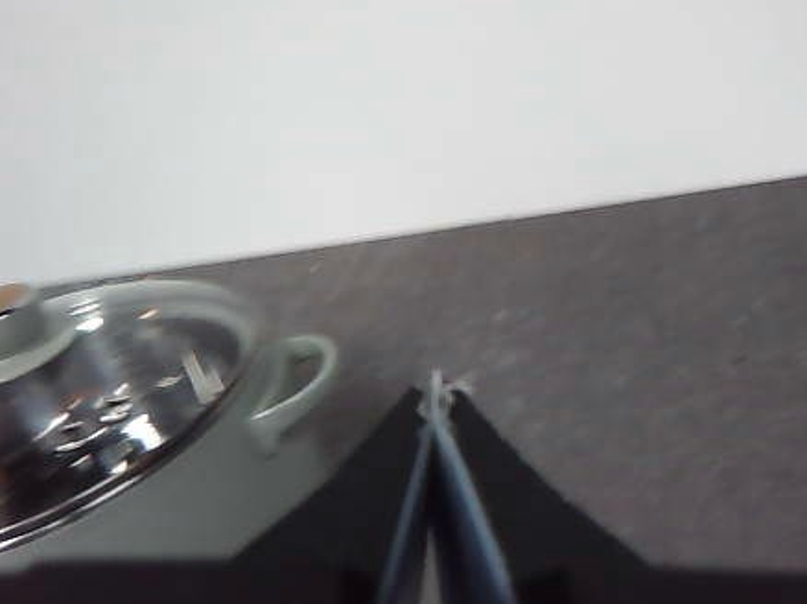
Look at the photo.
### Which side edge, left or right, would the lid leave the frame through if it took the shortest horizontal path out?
left

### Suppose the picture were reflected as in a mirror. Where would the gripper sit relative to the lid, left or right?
left

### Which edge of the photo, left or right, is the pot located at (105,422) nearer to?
left

